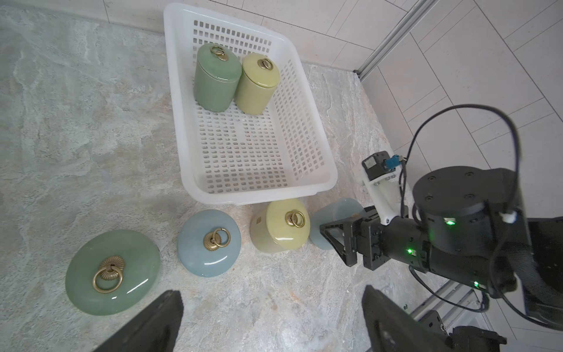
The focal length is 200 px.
gripper has to go right for the small pale sticker @ column 372, row 163?
=> yes
Quick check: fingertips to the small pale sticker @ column 372, row 163, along the approach axis, how far? Measure in mm. Leave out the unit.
=> 210
